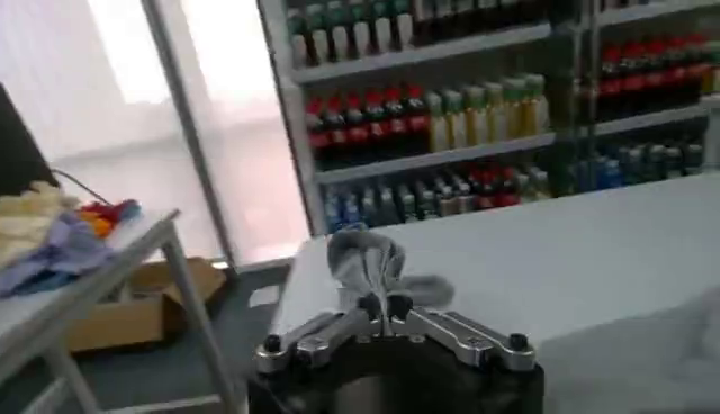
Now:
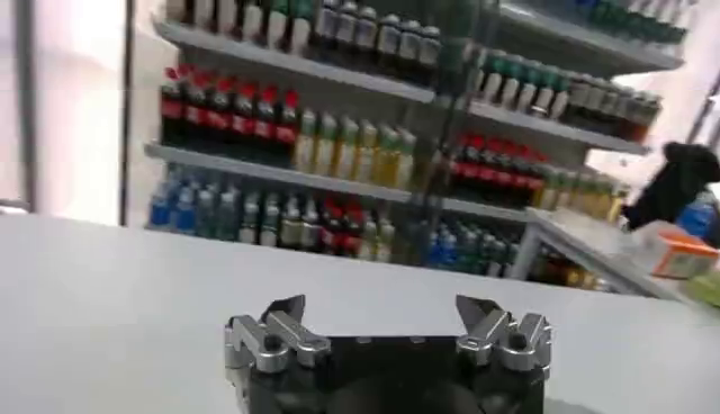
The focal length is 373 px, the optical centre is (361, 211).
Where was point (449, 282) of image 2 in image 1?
[677, 188]
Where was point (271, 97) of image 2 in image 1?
[395, 94]
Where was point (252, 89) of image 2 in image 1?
[377, 95]
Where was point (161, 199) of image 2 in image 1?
[334, 217]
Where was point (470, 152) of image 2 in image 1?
[608, 67]
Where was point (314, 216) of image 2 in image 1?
[466, 187]
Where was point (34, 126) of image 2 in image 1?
[215, 195]
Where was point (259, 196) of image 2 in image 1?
[408, 186]
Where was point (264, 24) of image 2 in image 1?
[372, 34]
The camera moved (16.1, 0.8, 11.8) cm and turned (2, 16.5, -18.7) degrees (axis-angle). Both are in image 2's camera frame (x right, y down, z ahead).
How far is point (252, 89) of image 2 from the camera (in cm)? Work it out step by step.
Same point in image 1: (377, 95)
Lens distortion: small
Without the rotation = (377, 95) rotated by (-2, -16.5, 18.7) degrees = (305, 101)
Shift in x = 305 - 252 = 53 px
Pixels from centre = 305 - 361 = -56 px
Depth = (focal length · move right - pixels from centre · move ahead) / shift = (373 · 16.1 - (-56) · 11.8) / 53 = (6005.3 - (-660.8)) / 53 = 6666.1 / 53 = 125.8 cm
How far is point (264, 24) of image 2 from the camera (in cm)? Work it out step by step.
Same point in image 1: (372, 34)
Lens distortion: small
Without the rotation = (372, 34) rotated by (-2, -16.5, 18.7) degrees = (320, 43)
Shift in x = 320 - 264 = 56 px
Pixels from centre = 320 - 361 = -41 px
Depth = (focal length · move right - pixels from centre · move ahead) / shift = (373 · 16.1 - (-41) · 11.8) / 56 = (6005.3 - (-483.8)) / 56 = 6489.1 / 56 = 115.9 cm
